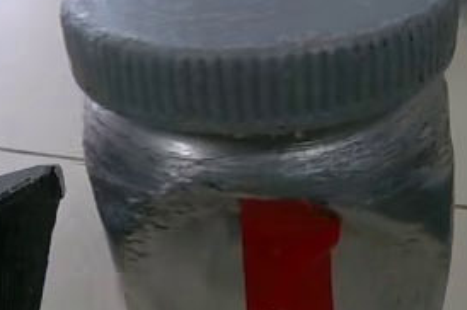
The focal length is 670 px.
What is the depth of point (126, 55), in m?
0.064
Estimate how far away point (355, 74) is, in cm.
6.3
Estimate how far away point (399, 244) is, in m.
0.077
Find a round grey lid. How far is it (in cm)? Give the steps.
Location: (261, 29)
Opposite edges: (63, 29), (455, 29)
Size in the image = 455 - 63 = 392 px
Actual size ≈ 4.0 cm
Depth = focal length · actual size / size in the image = 670 · 4.0 / 392 = 6.8 cm
